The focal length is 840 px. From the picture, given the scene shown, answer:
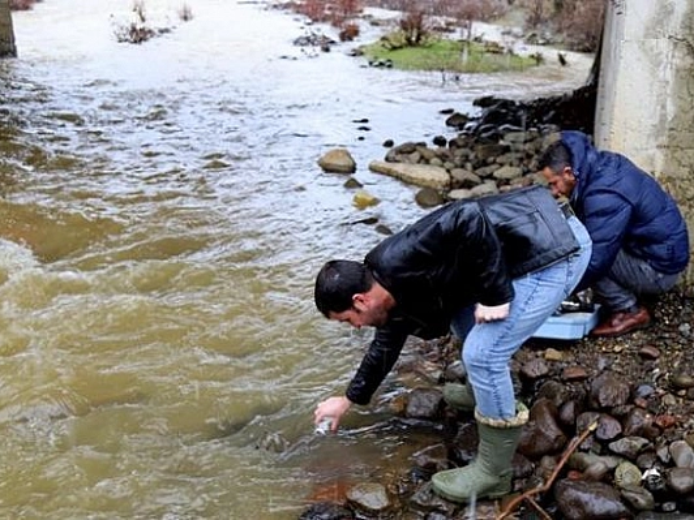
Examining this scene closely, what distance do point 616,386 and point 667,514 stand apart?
83cm

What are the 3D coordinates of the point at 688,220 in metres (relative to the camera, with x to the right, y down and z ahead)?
(2.04, -0.23, 4.96)

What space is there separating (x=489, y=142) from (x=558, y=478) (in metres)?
6.89

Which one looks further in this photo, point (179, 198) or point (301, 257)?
point (179, 198)

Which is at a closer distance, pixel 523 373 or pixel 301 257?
pixel 523 373

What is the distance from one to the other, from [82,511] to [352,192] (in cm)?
530

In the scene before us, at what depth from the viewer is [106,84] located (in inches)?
587

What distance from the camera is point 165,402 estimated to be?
4.73 m

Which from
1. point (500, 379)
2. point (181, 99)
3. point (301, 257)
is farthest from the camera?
point (181, 99)

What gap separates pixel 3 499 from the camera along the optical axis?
155 inches

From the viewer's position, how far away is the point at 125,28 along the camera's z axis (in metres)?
22.2

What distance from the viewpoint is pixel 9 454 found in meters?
4.27

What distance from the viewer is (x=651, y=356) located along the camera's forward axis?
14.5 ft

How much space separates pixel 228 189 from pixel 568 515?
19.6 feet

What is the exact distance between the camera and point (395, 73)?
1644 centimetres

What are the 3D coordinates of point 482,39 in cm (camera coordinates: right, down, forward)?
(344, -561, 2136)

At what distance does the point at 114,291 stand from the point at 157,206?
214 cm

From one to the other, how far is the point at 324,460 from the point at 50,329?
2339 mm

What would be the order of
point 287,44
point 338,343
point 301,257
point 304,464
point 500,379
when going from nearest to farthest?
point 500,379, point 304,464, point 338,343, point 301,257, point 287,44

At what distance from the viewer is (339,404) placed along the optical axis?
3783 millimetres

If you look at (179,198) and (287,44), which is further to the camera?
(287,44)

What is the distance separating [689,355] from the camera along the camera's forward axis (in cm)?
435

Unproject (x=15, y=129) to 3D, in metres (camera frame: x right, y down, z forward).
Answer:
(-4.44, -1.75, 11.46)
